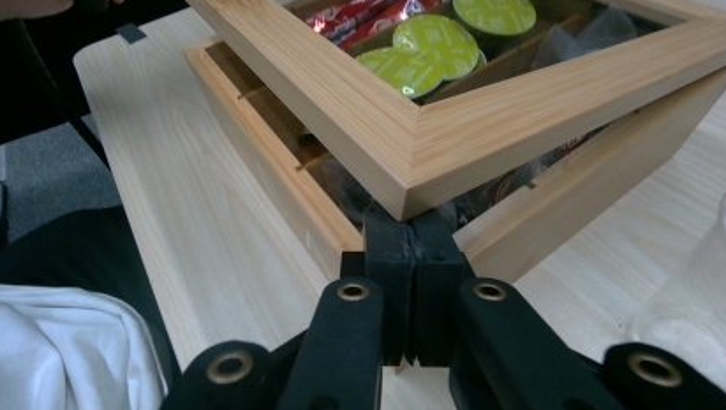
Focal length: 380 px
The distance between the lens and the lid at [483, 106] is 117 millimeters.
The surface at [237, 141] sits 249 millimeters from the camera.
Between the surface at [631, 18] and the surface at [413, 270], the nearer to the camera turns out to be the surface at [413, 270].
The estimated distance from the surface at [413, 270] to the surface at [302, 298] is 150 millimeters.
distance from the surface at [16, 217] to the lid at [483, 106] is roughly 1619 millimeters
Measured from the camera, the surface at [302, 298] is 216 millimeters away.
Between the surface at [111, 310] and the surface at [16, 217], the nearer to the camera turns out to be the surface at [111, 310].
Seen from the camera, the surface at [311, 277] lies at a depth of 224 millimeters.
